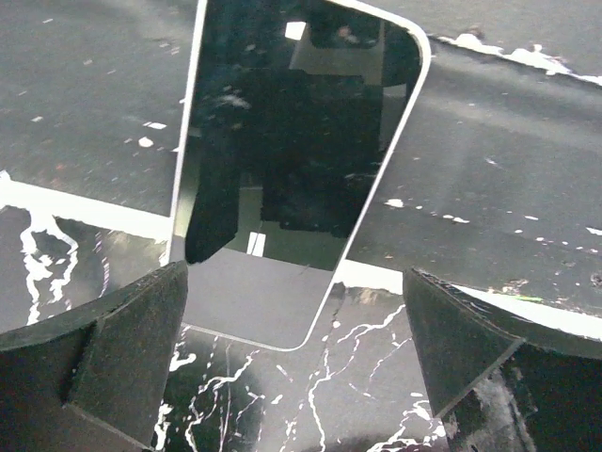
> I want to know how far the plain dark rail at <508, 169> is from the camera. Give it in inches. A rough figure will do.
It's 5 in away.
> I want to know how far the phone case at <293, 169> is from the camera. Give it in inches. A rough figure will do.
It's 5 in away.
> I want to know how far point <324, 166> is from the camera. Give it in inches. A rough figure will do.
It's 5 in away.
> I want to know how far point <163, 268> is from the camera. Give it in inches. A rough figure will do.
It's 5 in away.
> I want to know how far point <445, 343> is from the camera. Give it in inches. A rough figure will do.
It's 4 in away.
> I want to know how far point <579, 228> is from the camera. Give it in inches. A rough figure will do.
It's 6 in away.
